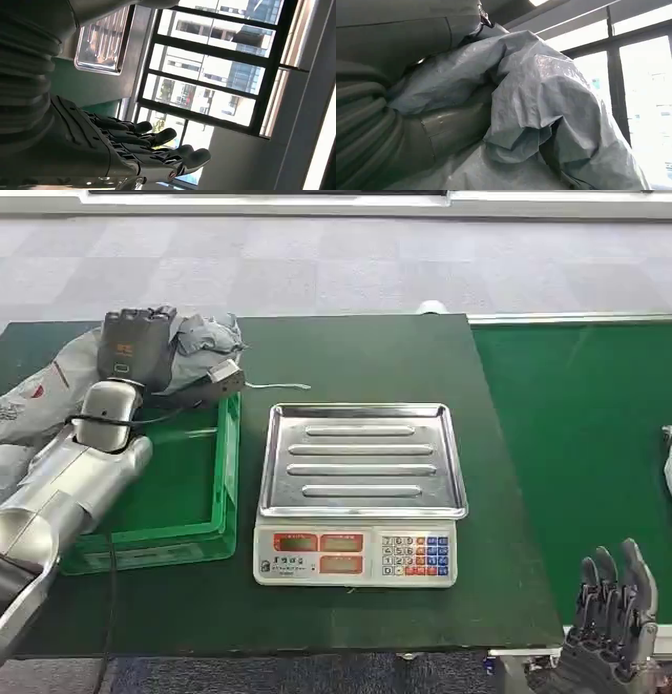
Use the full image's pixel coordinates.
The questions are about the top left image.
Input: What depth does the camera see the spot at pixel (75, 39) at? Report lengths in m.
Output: 0.406
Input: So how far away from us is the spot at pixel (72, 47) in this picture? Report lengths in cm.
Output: 40.6
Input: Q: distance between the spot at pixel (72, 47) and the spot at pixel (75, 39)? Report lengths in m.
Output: 0.020
